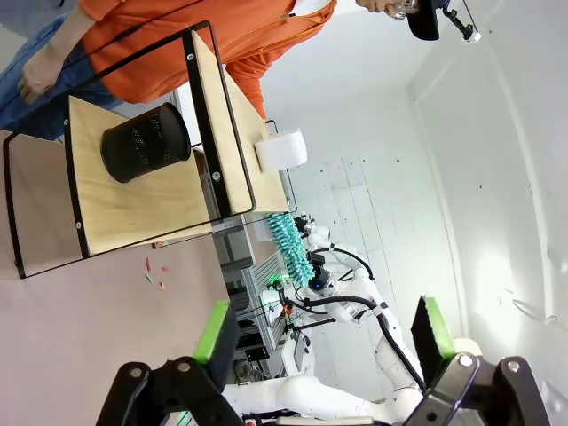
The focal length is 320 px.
How far is the spot at (59, 326) from where the picture was taken?

around 0.38 meters

How far is the shelf at (133, 201) from where the picture was taken?

around 0.43 meters

How far is the spot at (524, 117) from where the picture was taken?

around 1.58 meters

How far is the spot at (299, 351) from where the picture was taken?

around 2.45 meters

How far is the spot at (134, 130) from where the picture was taken?

around 0.37 meters

How far is the spot at (255, 286) from where the picture was taken?

around 2.05 meters

How far is the spot at (402, 176) from me, looking through this camera?

around 3.47 meters

